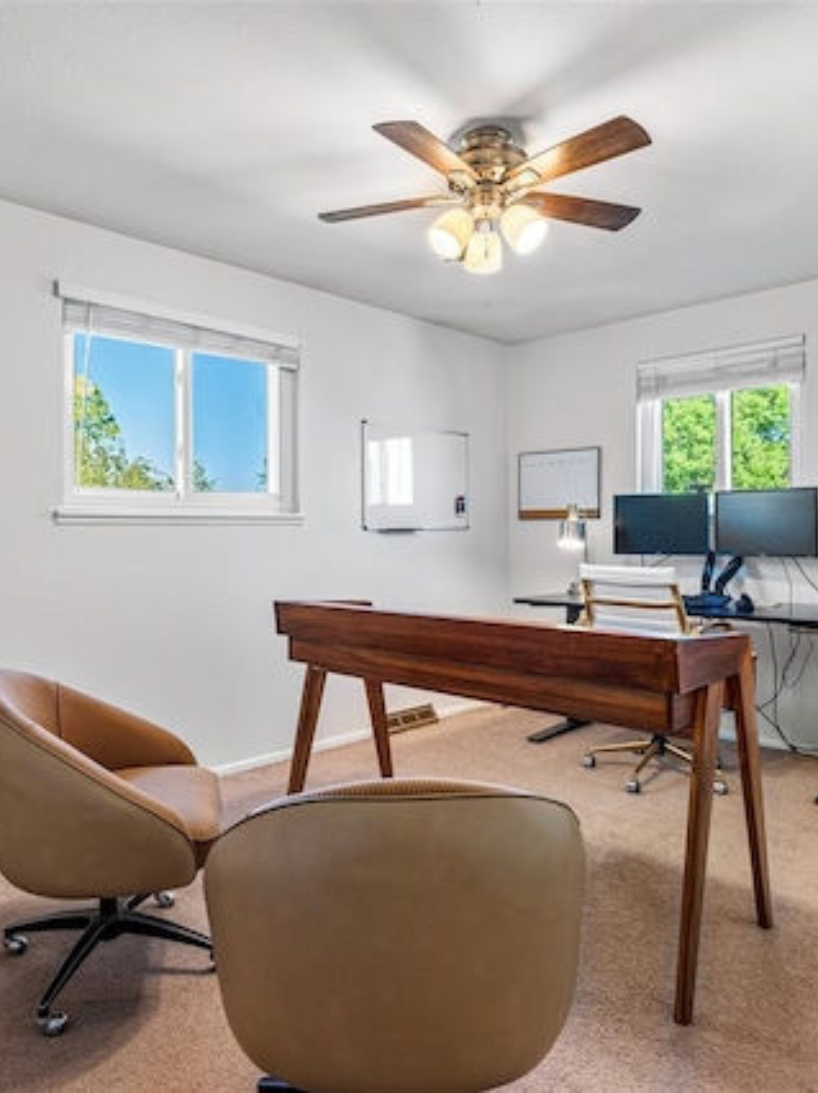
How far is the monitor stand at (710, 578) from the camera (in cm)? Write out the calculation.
Edges: (714, 550), (714, 613)
Real span ≈ 33.2 cm
Apparent span = 613 − 550 = 63 px
Focal length ≈ 770 px
Distance from the camera = focal length × real span ÷ apparent span = 770 × 33.2 ÷ 63 = 405.8 cm
